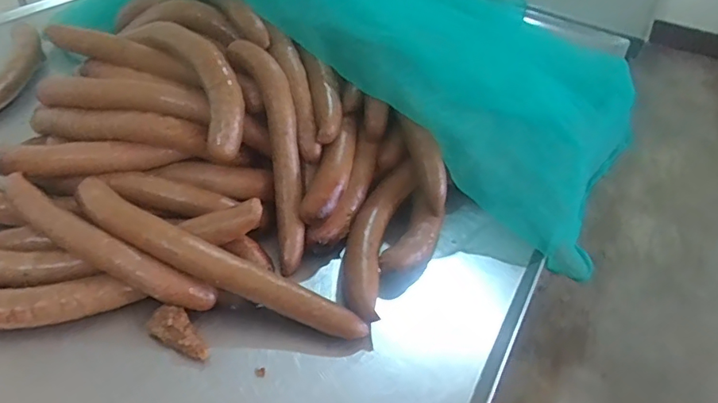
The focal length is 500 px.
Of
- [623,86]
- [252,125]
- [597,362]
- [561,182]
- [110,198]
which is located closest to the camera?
[110,198]

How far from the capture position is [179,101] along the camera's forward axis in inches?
23.61

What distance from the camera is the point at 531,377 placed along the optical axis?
1.52 meters

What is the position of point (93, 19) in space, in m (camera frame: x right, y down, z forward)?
(-0.459, -0.315, 0.872)

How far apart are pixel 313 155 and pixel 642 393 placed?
5.276ft

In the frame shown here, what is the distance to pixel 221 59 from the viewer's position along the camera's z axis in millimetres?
599

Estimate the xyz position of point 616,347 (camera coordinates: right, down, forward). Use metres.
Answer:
(0.893, 0.505, 1.747)

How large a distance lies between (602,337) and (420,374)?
1476 mm

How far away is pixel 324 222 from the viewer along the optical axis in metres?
0.60

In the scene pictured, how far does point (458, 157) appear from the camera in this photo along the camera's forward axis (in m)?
0.65

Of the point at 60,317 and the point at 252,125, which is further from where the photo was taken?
the point at 252,125

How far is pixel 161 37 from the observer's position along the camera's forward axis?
25.31 inches

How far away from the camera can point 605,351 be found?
1724 millimetres

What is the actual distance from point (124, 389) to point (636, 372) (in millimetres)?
1742

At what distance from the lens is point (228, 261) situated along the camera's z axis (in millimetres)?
515

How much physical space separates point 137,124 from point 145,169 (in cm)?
5.5

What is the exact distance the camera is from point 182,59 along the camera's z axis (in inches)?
24.79

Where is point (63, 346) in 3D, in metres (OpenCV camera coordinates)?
(-0.294, 0.145, 0.503)

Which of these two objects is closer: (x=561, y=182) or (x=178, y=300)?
(x=178, y=300)

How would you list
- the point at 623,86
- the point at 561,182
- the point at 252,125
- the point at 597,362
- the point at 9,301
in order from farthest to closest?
the point at 597,362 > the point at 623,86 > the point at 561,182 > the point at 252,125 > the point at 9,301

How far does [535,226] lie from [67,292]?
54.4 cm

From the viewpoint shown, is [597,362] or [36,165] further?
[597,362]

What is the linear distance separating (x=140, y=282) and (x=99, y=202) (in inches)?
4.42
